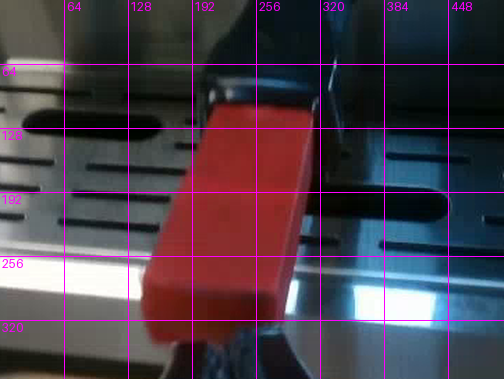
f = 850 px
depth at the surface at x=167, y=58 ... 36 centimetres.
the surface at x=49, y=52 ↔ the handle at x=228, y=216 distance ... 25 centimetres.
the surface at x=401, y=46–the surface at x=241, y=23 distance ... 17 centimetres.
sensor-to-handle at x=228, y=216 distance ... 14 centimetres.
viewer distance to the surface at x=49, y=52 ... 37 centimetres.
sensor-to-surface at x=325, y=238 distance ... 28 centimetres.
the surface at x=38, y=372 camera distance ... 31 centimetres.
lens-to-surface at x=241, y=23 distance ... 18 centimetres.
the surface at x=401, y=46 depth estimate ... 34 centimetres.
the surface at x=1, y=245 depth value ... 28 centimetres.
